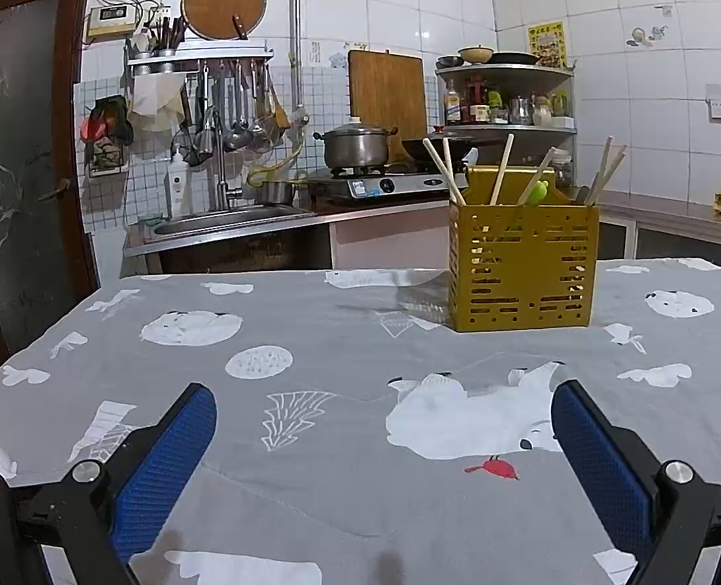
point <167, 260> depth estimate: 110.4 cm
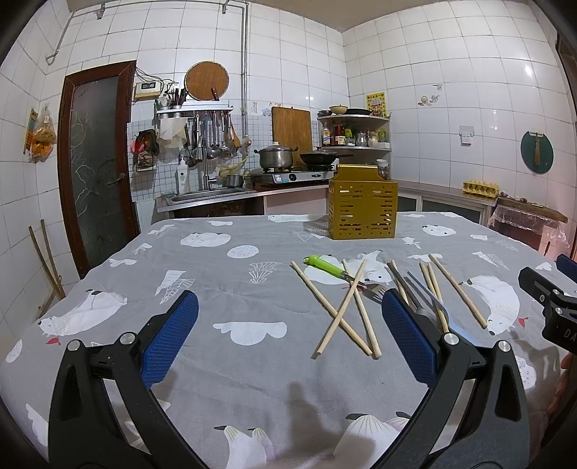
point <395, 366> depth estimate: 15.6 cm
